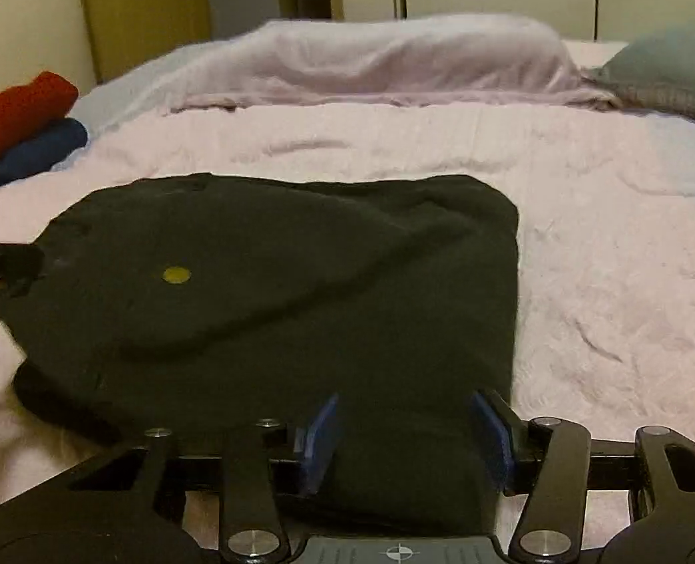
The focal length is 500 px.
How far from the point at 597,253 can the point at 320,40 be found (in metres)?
0.580

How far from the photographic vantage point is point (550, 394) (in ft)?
0.732

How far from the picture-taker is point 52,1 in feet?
4.346

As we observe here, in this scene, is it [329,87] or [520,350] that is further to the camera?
[329,87]

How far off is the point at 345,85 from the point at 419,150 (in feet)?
0.774

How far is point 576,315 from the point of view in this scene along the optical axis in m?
0.268

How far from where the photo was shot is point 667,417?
0.196 meters

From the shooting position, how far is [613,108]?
57.3cm

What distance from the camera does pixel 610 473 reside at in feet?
0.260

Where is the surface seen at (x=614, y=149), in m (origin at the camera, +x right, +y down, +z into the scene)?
(0.296, -0.150, 0.483)

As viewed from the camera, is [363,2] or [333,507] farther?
[363,2]

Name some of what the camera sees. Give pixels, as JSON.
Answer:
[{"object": "black garment", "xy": [280, 279]}]

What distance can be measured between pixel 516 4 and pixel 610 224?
153.5 centimetres

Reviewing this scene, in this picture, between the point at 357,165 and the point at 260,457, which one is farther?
the point at 357,165

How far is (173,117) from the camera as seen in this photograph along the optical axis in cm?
73.0

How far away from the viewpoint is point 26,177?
0.617 metres

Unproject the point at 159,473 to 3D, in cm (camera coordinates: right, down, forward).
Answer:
(-3.2, 3.2, 7.5)

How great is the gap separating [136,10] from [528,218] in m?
1.871
